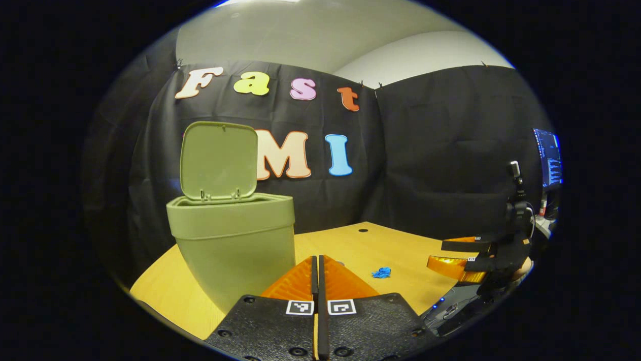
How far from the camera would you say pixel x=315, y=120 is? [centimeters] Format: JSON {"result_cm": 89.9}
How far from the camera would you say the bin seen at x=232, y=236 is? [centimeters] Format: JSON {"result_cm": 16.0}
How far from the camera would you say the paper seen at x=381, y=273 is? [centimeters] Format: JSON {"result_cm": 36.4}
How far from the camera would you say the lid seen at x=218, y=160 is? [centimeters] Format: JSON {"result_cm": 29.6}
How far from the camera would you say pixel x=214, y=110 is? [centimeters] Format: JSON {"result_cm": 64.0}
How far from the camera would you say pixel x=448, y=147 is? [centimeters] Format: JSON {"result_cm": 72.1}
